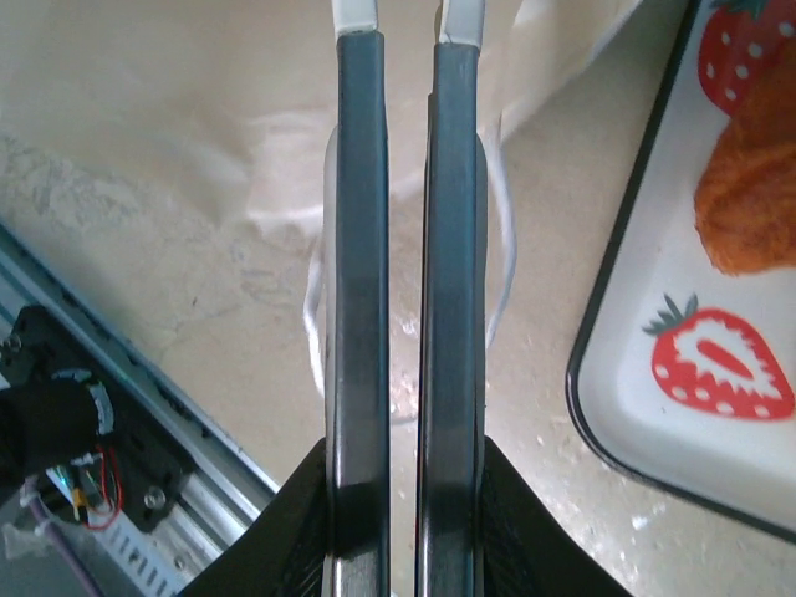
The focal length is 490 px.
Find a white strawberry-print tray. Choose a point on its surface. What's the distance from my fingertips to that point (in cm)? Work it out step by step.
Where the fingertips would meet: at (405, 461), depth ~ 9.6 cm
White strawberry-print tray: at (680, 376), depth ~ 22.4 cm
Ahead = object depth - fingertip depth = 22.4 - 9.6 = 12.8 cm
Right of the fingertips ~ 12.9 cm
Down from the fingertips ~ 0.5 cm
Distance = sqrt(ahead**2 + right**2 + down**2) = sqrt(12.8**2 + 12.9**2 + 0.5**2) = 18.2 cm
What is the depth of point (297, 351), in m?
0.304
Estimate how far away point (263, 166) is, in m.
0.306
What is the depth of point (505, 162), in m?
0.251
